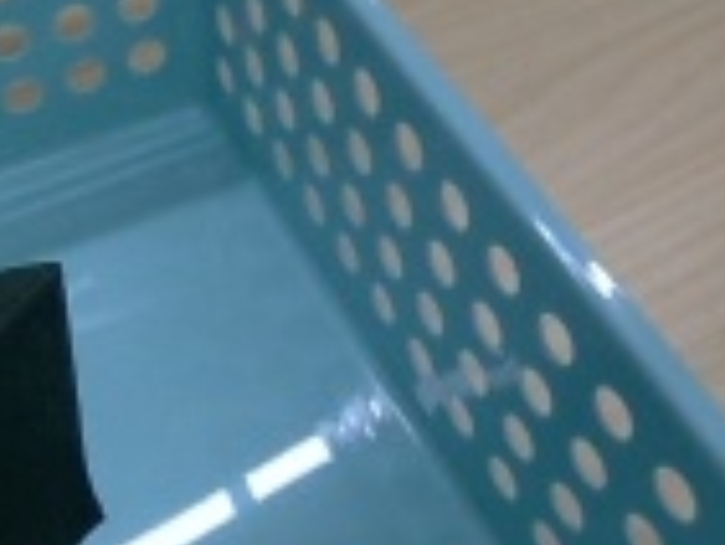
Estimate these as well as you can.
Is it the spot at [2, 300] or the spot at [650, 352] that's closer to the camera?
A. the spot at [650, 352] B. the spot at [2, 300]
B
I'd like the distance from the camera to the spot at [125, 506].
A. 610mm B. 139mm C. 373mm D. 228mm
D
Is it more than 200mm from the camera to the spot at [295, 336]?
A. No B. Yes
B
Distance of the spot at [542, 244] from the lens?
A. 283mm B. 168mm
B
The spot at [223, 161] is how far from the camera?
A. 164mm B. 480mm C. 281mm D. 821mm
C
